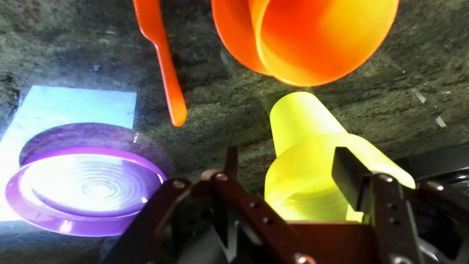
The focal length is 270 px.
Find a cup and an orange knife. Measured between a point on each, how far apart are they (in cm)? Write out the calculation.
Cup: pixel (302, 40), depth ≈ 19.9 cm
Orange knife: pixel (150, 21), depth ≈ 20.8 cm
Offset across the image ≈ 11.6 cm
Depth offset = 20.8 - 19.9 = 0.9 cm
Straight-line distance = √(offset across the image² + depth offset²) = √(11.6² + 0.9²) = 11.6 cm
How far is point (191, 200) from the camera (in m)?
0.111
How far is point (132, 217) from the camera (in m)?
0.401
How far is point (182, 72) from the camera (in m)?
0.249
